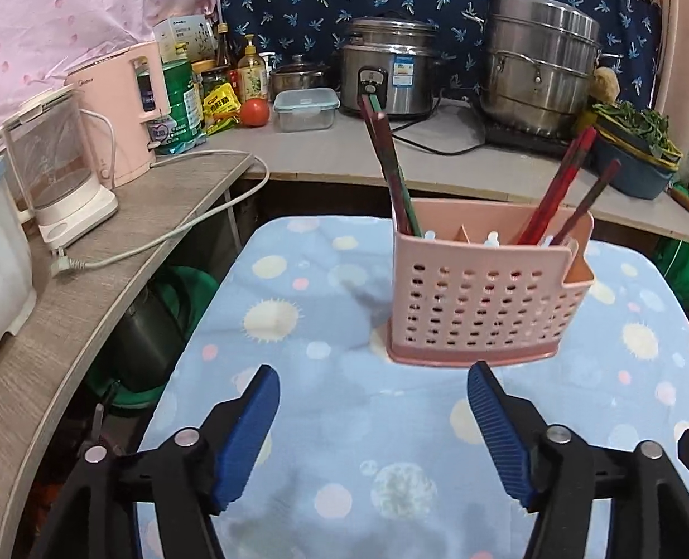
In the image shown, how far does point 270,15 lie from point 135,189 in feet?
2.60

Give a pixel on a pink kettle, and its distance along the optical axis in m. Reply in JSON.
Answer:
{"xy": [123, 110], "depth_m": 0.454}

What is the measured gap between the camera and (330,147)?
0.65 meters

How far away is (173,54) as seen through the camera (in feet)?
2.44

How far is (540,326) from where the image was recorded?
0.28 metres

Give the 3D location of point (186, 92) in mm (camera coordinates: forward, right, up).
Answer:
(598, -347, 394)

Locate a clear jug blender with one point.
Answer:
(64, 160)

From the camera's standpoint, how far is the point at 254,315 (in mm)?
379

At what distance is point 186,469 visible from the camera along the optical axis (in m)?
0.06

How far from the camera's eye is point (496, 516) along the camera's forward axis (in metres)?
0.20

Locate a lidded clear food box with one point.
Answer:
(307, 110)

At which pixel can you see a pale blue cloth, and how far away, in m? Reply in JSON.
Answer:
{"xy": [371, 472], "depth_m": 0.244}

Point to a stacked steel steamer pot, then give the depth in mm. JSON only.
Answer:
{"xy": [538, 63], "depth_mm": 504}

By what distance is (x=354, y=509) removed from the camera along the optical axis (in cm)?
22.1

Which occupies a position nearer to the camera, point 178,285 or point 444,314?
point 444,314

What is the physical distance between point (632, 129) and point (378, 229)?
0.58 m

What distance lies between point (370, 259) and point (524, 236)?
0.21 metres

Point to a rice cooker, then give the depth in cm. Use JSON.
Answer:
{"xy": [390, 66], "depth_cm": 66.0}

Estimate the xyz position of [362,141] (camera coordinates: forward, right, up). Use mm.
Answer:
(667, 35, 285)

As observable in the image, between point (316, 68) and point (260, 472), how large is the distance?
99.2cm

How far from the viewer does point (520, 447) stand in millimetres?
65

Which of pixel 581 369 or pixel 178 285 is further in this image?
pixel 178 285

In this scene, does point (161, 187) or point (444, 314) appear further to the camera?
point (161, 187)
